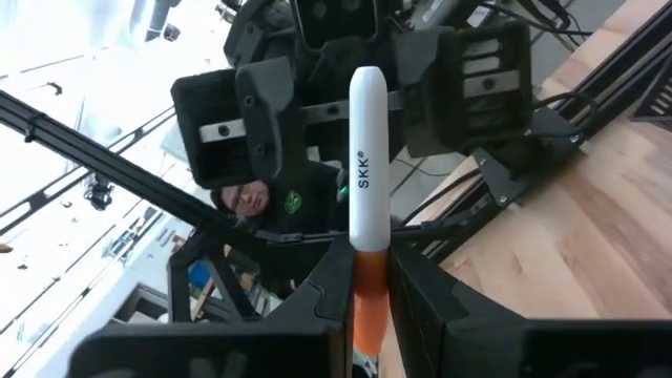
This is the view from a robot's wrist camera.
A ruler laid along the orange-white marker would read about 3 inches.
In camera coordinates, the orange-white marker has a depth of 4 inches.
